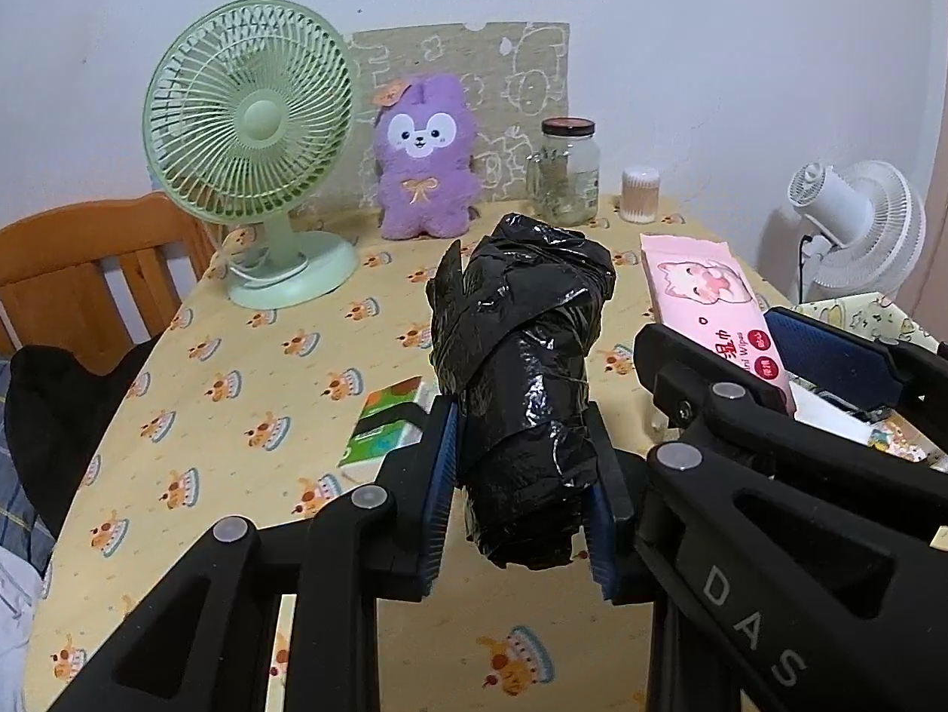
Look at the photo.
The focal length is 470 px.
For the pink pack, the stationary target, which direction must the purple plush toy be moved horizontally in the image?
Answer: right
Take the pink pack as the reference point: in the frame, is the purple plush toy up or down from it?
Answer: up
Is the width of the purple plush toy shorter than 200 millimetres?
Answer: yes
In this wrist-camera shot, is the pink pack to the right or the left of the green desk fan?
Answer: right
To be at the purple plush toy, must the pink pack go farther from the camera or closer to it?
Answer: farther
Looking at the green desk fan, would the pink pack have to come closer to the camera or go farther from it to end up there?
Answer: farther
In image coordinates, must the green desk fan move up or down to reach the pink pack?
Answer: down
